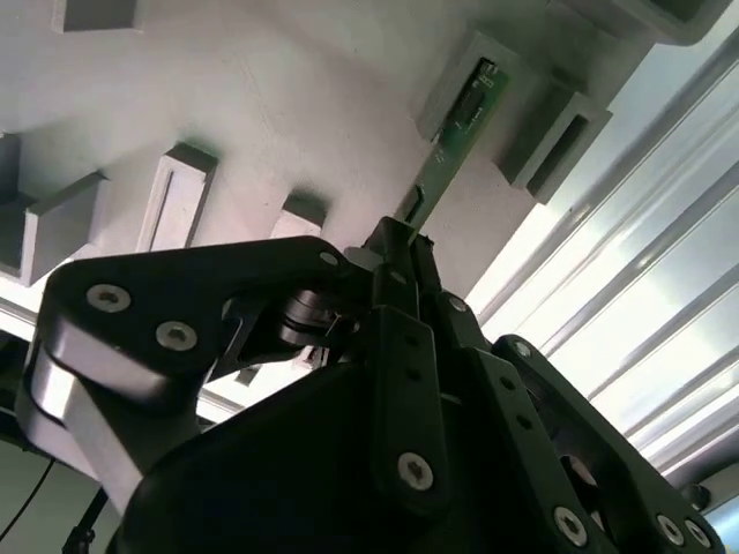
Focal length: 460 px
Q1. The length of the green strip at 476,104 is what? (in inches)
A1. ~2.2 in

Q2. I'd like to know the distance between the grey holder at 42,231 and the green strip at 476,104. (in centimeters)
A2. ~15.6 cm

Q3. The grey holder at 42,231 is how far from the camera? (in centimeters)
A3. ~16.0 cm

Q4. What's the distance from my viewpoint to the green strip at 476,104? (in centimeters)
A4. ~14.8 cm

